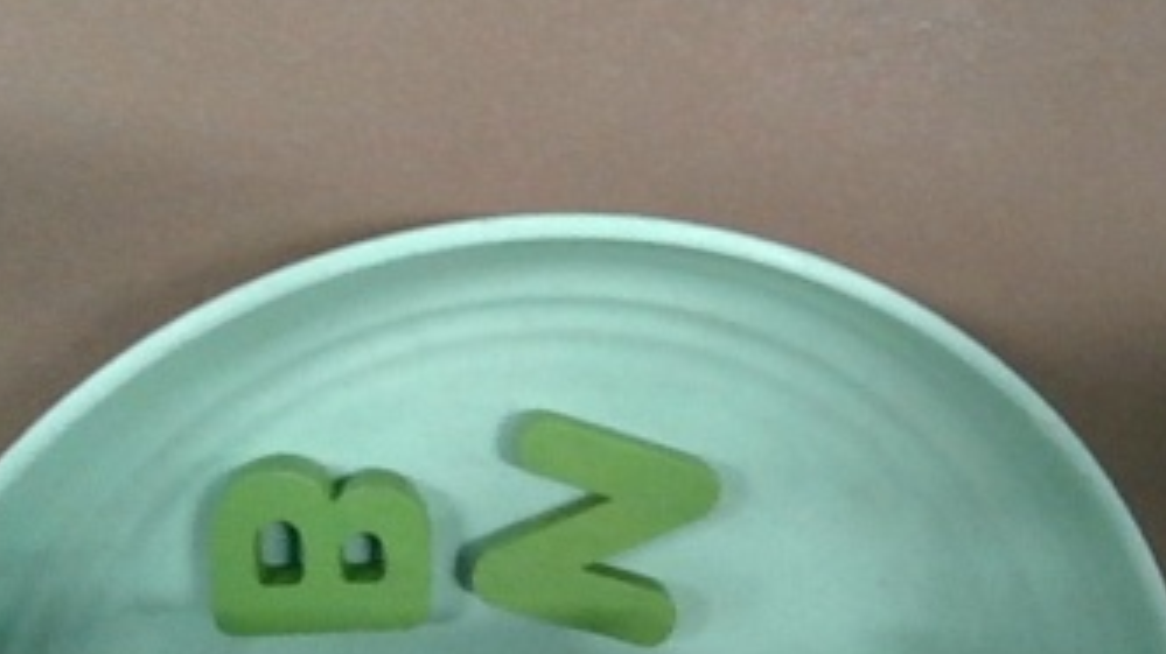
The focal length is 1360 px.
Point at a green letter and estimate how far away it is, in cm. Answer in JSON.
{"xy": [537, 568], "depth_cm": 19.2}
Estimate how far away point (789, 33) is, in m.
0.201
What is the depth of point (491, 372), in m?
0.192
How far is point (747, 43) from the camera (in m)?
0.200
